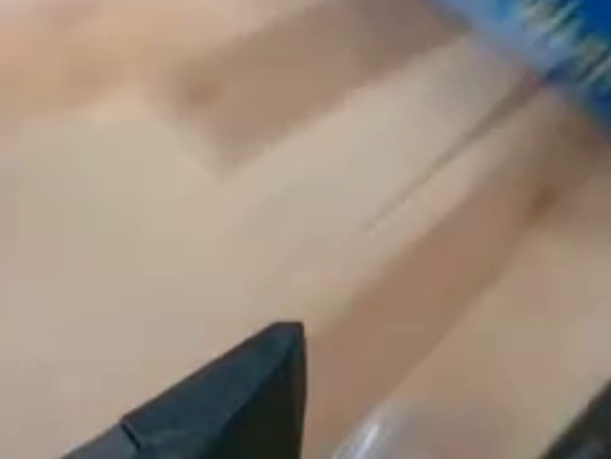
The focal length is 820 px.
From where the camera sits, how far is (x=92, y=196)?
0.249 m

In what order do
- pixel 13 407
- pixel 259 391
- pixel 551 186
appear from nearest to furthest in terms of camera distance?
pixel 259 391 → pixel 13 407 → pixel 551 186

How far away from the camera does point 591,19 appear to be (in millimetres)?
352

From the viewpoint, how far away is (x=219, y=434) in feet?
0.240

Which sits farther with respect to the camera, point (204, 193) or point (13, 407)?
point (204, 193)

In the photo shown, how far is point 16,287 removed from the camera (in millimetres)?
224

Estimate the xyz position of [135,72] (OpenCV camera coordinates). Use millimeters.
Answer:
(-57, -53, 283)

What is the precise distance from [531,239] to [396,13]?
0.400ft

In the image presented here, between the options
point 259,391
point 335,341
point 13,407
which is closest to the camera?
point 259,391

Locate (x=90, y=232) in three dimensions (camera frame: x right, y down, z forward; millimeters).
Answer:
(-61, 1, 242)

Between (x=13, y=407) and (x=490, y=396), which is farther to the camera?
(x=490, y=396)

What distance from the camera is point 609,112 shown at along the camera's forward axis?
376 millimetres

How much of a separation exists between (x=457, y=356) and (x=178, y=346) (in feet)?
0.304

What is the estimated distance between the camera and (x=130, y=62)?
285 mm

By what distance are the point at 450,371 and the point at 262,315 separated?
0.211 ft

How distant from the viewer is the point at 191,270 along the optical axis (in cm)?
24.8

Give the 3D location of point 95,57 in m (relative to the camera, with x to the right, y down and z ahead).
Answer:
(-0.069, -0.057, 0.280)

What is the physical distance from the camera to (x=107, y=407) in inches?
8.46

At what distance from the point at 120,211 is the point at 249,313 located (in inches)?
1.91

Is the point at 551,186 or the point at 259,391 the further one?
the point at 551,186

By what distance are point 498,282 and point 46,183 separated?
6.14 inches

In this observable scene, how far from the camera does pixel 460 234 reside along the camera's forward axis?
301mm

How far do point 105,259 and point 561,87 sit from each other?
0.239 meters
